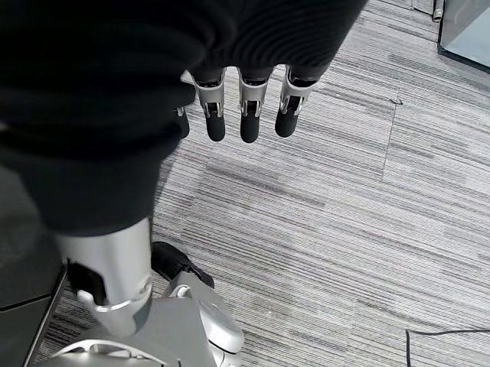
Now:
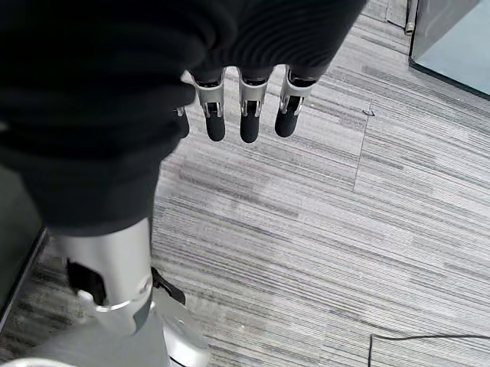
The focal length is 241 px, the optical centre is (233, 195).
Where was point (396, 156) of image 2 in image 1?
[426, 145]
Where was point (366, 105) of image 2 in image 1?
[393, 94]
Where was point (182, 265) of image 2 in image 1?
[210, 252]
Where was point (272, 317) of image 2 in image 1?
[298, 304]
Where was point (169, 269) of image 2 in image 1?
[198, 255]
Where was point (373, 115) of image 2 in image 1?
[401, 103]
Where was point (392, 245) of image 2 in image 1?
[422, 236]
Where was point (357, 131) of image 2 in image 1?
[384, 120]
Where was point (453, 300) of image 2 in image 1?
[487, 293]
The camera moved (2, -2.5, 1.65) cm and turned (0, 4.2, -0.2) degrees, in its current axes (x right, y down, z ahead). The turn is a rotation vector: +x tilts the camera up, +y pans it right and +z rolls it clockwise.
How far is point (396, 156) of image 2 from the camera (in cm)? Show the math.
Same point in image 1: (426, 145)
Lens distortion: small
With the camera's turn undone = (426, 145) rotated by (0, -4.2, 0.2) degrees = (399, 148)
Parallax in y = 148 - 156 = -8 px, too small to triangulate
Estimated depth ≈ 65.8 cm
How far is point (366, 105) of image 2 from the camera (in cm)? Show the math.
Same point in image 1: (393, 94)
Lens distortion: small
With the camera's turn undone = (393, 94) rotated by (0, -4.2, 0.2) degrees = (369, 99)
Parallax in y = 99 - 105 = -6 px, too small to triangulate
Estimated depth ≈ 68.2 cm
